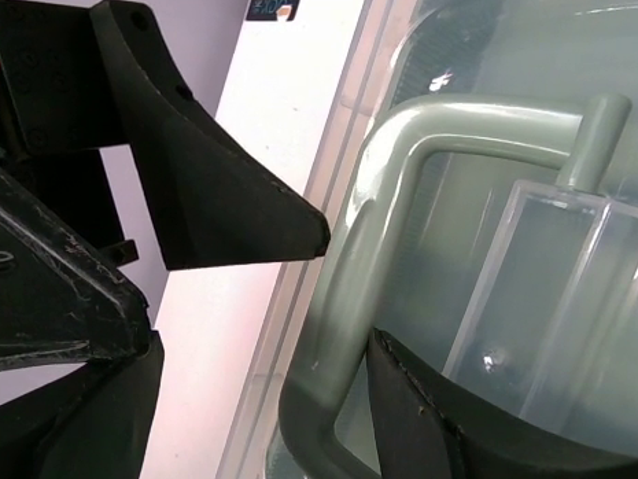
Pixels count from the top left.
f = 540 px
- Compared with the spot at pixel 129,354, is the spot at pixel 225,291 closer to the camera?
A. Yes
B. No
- B. No
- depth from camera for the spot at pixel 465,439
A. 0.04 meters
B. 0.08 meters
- B. 0.08 meters
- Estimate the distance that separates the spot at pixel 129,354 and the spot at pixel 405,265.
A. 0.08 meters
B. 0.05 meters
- A. 0.08 meters
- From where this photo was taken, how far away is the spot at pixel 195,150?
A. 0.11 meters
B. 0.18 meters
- B. 0.18 meters
